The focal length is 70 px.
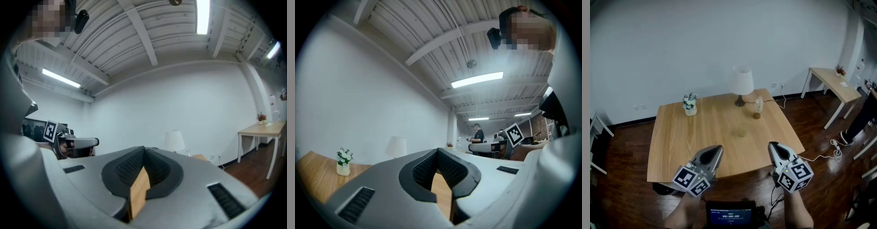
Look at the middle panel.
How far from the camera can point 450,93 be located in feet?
6.628

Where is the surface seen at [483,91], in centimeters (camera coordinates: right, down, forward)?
(146.7, -70.5, 192.4)

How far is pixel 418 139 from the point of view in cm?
141.4

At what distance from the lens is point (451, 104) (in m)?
3.011

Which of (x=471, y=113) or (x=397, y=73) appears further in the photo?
(x=471, y=113)

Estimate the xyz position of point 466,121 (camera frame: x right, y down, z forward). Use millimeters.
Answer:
(1893, 570, 4247)

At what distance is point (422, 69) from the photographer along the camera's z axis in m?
1.479

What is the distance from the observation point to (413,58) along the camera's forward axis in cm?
99.8

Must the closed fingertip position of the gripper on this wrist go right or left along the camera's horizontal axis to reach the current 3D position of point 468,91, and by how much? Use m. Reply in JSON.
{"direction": "right", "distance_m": 0.819}

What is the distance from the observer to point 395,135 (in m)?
1.014

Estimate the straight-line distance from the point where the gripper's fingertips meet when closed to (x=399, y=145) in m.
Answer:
0.468

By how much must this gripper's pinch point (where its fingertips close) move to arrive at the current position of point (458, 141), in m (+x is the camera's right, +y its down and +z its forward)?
(0.943, 1.312, 2.872)

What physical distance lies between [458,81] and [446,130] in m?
1.873

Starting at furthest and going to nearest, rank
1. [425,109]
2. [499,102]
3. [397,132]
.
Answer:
[499,102] > [425,109] > [397,132]

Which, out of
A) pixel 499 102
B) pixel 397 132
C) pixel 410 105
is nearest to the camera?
pixel 397 132

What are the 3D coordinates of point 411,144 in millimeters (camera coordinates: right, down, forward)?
(-542, 636, 1257)

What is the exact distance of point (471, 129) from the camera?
13.328ft

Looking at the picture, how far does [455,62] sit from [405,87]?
3.858ft

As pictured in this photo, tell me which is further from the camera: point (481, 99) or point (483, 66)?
point (481, 99)

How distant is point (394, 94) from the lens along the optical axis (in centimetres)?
106.0

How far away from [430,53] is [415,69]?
48.9cm

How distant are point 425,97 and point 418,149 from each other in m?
1.290

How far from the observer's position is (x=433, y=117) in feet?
6.427

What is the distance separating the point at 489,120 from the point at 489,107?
1.630 m

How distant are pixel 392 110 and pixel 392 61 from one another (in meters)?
0.972

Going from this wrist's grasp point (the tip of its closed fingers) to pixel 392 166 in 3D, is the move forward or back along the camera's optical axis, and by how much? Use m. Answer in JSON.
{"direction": "back", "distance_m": 0.055}

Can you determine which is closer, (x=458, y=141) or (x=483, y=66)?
(x=483, y=66)
